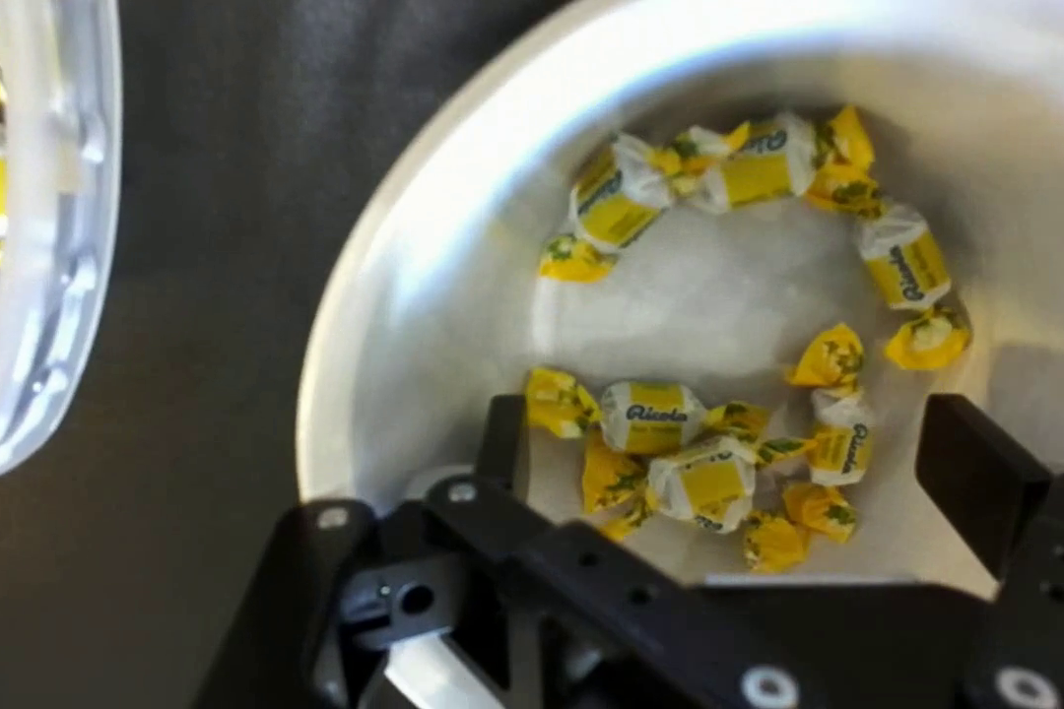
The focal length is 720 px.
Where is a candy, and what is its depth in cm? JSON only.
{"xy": [764, 173], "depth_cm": 15.0}
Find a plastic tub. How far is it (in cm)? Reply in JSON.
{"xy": [29, 301], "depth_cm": 12.1}
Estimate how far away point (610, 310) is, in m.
0.17
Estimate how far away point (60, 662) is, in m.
0.23
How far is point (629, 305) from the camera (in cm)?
17.4
